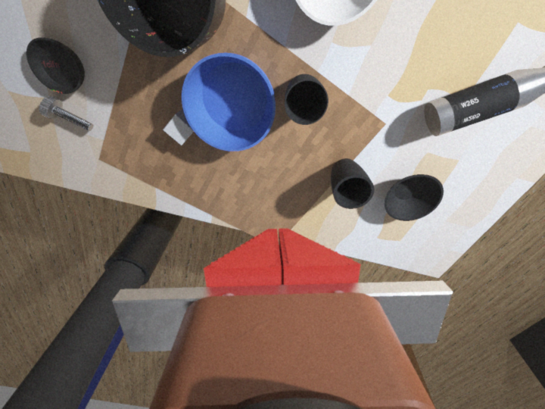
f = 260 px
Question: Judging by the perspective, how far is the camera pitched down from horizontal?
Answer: 55°

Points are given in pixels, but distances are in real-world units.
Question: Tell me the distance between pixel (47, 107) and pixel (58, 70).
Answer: 4.9 cm

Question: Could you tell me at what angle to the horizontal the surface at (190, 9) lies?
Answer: 0°

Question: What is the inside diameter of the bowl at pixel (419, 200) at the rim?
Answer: 7.7 cm

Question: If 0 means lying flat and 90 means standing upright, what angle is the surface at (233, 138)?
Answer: 73°

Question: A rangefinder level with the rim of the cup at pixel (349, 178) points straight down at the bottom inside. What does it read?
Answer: 6.2 cm

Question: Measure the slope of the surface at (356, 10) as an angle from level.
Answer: 65°

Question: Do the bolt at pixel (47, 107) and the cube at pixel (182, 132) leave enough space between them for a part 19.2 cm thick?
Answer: no

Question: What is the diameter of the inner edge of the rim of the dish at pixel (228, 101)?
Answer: 10.5 cm

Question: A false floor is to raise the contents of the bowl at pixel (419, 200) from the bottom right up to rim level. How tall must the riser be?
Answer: 2.6 cm

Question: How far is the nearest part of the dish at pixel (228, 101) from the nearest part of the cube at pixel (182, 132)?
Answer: 0.8 cm

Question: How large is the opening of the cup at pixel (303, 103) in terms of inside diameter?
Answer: 4.5 cm

